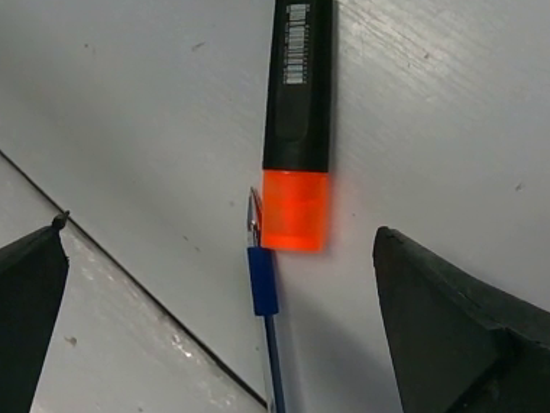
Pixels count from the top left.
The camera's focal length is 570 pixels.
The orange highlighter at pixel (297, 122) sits 8.8 in from the camera.
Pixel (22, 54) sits 11.3 in from the camera.
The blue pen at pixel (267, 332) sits 9.6 in from the camera.
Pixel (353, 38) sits 9.0 in from the camera.
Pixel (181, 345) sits 10.4 in from the camera.
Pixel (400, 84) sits 8.8 in from the camera.
